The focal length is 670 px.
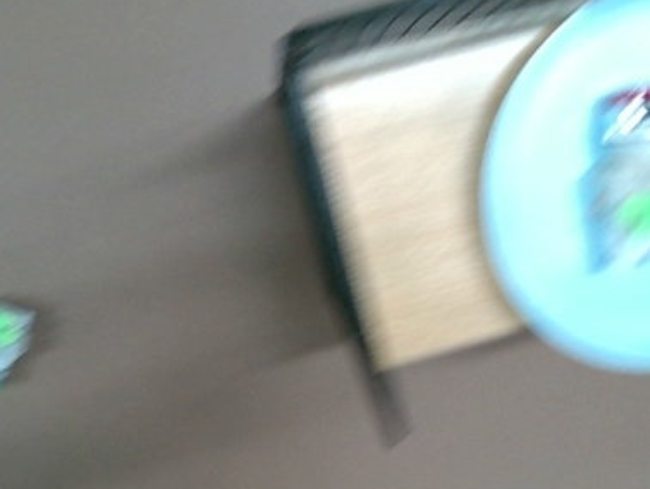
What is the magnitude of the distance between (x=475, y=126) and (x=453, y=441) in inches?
11.59

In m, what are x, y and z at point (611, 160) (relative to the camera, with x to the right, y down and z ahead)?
(0.138, -0.040, 0.325)

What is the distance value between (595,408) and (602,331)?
22.3 cm

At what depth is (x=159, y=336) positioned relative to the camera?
49.0 cm

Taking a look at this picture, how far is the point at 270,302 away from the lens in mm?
493

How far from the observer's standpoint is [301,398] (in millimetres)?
507

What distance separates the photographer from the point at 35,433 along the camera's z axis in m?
0.494

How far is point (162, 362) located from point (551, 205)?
0.999ft

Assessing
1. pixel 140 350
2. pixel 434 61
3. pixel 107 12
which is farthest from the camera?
pixel 140 350

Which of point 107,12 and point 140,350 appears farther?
point 140,350

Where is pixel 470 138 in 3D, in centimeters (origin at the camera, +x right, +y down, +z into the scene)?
(6.9, -5.0, 32.2)

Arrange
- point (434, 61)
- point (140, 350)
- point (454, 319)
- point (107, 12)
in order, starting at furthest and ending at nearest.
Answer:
point (140, 350) > point (107, 12) > point (454, 319) > point (434, 61)

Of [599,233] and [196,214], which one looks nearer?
[599,233]

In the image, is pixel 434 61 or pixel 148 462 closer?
pixel 434 61

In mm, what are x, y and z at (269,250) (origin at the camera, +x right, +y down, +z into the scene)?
(-41, 5, 486)

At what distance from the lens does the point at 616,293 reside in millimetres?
338

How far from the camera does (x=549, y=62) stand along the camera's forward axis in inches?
12.30

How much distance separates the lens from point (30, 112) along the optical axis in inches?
18.04

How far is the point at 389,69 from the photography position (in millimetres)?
315

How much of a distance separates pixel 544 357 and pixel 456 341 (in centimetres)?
21.1

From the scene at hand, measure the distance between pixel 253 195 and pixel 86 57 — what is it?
0.143m

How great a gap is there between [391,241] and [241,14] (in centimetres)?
21.9

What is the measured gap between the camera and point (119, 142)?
0.466 metres
